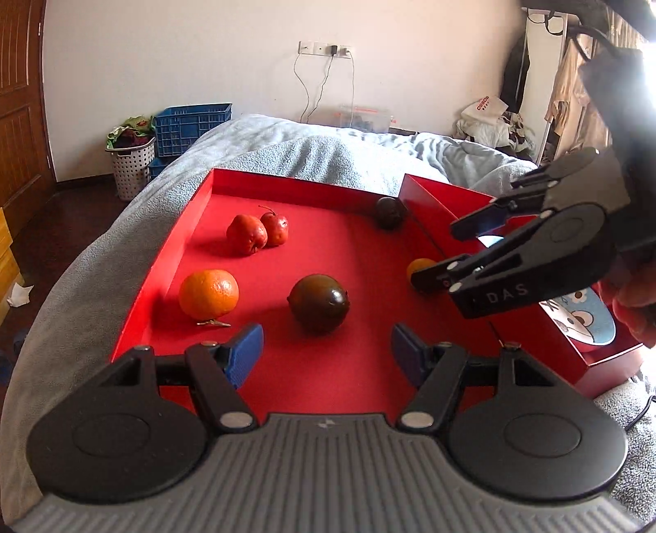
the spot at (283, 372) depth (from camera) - 0.175 m
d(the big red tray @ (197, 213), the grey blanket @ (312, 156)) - 0.211 m
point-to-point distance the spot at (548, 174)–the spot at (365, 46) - 1.993 m
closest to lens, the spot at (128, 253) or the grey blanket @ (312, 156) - the spot at (128, 253)
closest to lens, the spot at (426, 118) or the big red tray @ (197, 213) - the big red tray @ (197, 213)
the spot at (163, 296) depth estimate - 0.196 m
